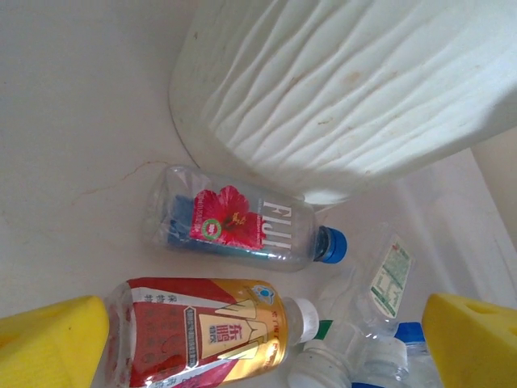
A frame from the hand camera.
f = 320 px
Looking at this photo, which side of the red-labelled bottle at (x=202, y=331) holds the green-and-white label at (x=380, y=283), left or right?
right

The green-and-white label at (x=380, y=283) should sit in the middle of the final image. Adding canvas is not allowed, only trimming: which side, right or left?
left

